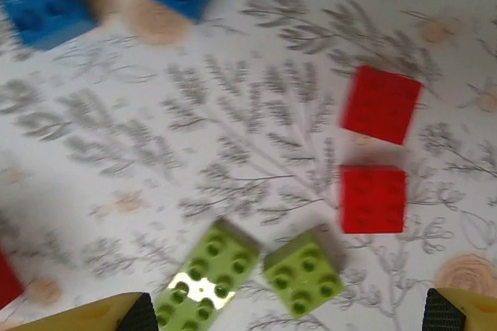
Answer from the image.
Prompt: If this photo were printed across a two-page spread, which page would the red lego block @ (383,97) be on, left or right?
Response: Right

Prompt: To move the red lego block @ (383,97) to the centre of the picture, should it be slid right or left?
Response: Left

